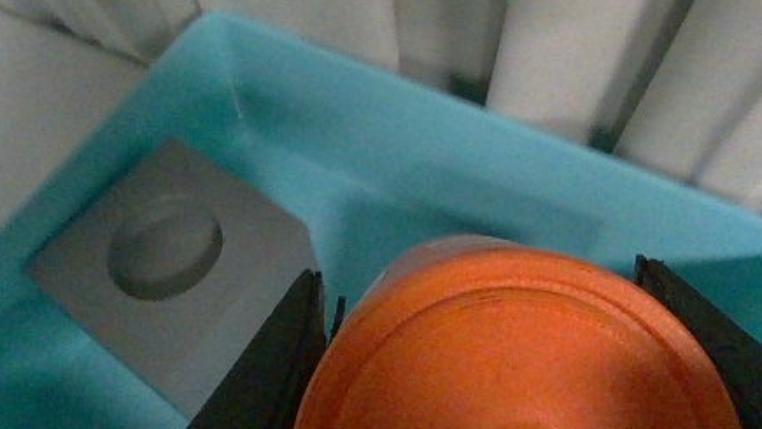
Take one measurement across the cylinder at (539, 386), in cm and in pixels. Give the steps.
True span ≈ 4.3 cm
Edge pixels: (307, 386), (724, 386)
Span in pixels = 724 - 307 = 417 px
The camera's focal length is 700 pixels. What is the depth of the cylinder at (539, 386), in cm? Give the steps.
Distance = focal length · true span / span in pixels = 700 · 4.3 / 417 = 7.2 cm
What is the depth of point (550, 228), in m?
0.348
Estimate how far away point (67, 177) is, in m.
0.320
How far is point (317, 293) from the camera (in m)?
0.093
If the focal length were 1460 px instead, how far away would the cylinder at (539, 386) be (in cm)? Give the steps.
Distance = focal length · true span / span in pixels = 1460 · 4.3 / 417 = 15.1 cm
